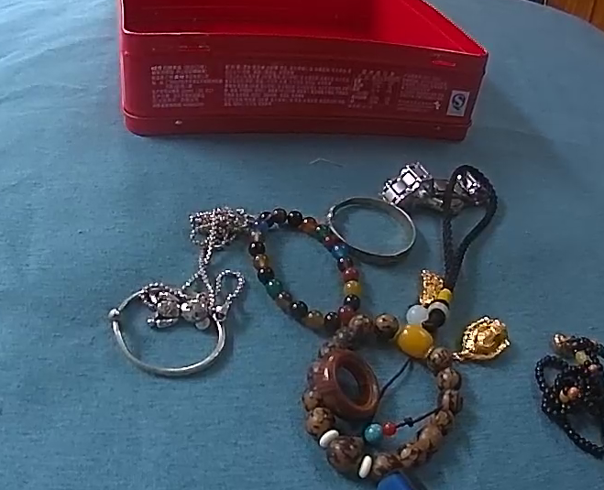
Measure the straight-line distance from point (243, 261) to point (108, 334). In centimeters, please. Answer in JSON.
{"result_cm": 7.5}
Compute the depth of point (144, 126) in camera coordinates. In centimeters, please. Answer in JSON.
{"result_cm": 33.8}
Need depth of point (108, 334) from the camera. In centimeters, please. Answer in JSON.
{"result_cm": 22.2}
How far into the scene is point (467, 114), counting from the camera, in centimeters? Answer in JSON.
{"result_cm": 39.2}
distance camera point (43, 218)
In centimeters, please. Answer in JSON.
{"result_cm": 26.7}
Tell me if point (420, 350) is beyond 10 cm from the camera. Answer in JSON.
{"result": true}
